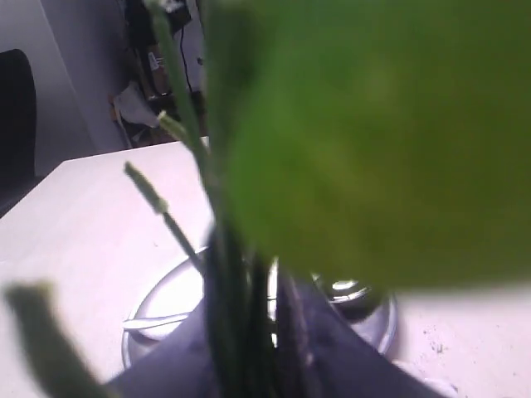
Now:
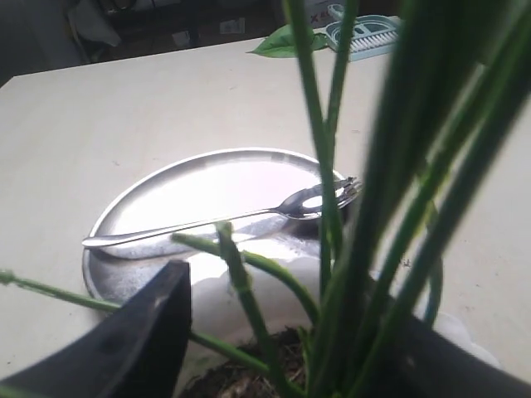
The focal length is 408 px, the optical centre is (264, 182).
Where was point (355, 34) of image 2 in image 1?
hidden
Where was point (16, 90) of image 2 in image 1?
[65, 173]
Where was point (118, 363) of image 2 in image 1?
on the gripper
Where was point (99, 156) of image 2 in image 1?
[139, 236]
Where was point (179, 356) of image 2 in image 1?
on the gripper
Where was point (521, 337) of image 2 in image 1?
out of view
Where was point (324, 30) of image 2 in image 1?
hidden
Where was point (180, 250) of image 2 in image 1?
hidden
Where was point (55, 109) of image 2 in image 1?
[100, 190]
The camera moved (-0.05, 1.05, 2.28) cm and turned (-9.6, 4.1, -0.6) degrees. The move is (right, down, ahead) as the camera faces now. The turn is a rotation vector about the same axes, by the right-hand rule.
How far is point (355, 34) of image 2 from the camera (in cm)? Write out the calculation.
In image 1: hidden, so can't triangulate
Depth by eye ~ 77.3 cm
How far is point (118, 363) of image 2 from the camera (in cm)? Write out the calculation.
In image 1: it moves with the camera, so can't triangulate
Depth by eye ~ 6.8 cm
